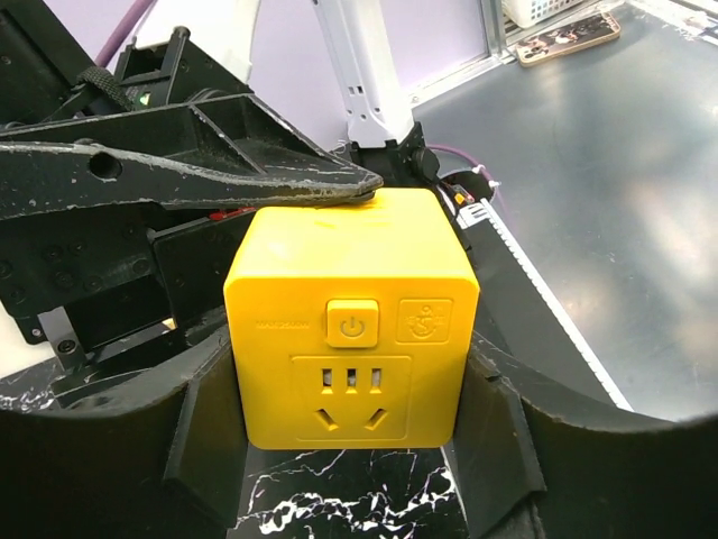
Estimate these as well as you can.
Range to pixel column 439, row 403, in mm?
117 millimetres from the camera.

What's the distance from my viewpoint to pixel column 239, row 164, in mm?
Approximately 146 millimetres.

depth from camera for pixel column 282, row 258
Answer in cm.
Maybe 10.2 centimetres.

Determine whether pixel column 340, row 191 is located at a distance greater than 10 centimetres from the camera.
yep

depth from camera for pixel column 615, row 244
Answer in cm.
The camera is 47.9 centimetres from pixel column 615, row 244.

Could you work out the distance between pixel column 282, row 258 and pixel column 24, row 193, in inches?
Just about 3.1 inches.

